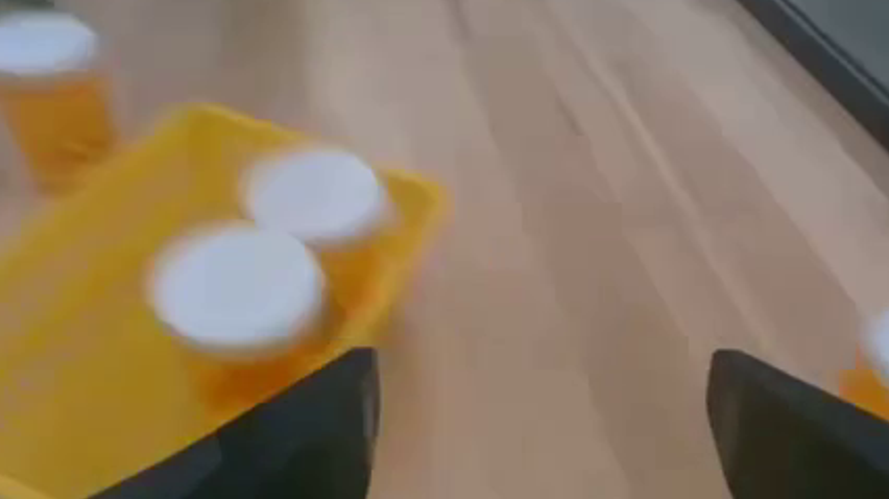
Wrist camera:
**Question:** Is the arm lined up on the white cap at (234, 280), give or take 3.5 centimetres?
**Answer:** nope

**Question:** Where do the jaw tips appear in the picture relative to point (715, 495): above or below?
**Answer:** above

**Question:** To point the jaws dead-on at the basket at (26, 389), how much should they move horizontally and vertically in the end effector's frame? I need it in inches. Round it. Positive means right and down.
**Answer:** -6, 2

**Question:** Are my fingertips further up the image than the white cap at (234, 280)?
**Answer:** nope

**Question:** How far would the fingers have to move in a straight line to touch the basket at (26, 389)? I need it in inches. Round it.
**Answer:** 7

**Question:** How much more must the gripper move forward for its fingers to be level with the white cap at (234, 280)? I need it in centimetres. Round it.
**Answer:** 8

